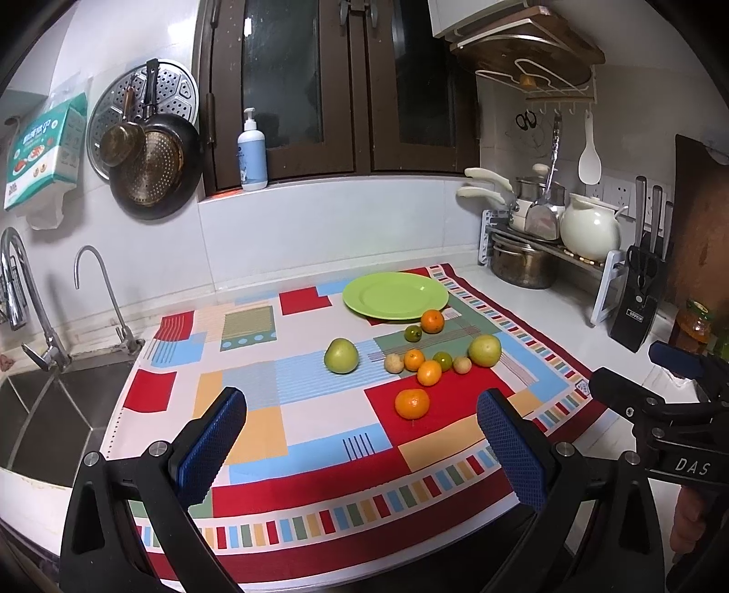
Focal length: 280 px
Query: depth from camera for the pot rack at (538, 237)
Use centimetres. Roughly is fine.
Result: 56 centimetres
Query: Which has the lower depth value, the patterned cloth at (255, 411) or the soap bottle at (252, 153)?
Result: the patterned cloth
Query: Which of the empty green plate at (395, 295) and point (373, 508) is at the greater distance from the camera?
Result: the empty green plate at (395, 295)
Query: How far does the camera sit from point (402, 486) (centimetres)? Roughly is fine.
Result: 24 centimetres
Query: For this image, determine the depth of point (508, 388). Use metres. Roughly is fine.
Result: 0.34 metres
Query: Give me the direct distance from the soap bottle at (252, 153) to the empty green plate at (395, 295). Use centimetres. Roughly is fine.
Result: 44 centimetres
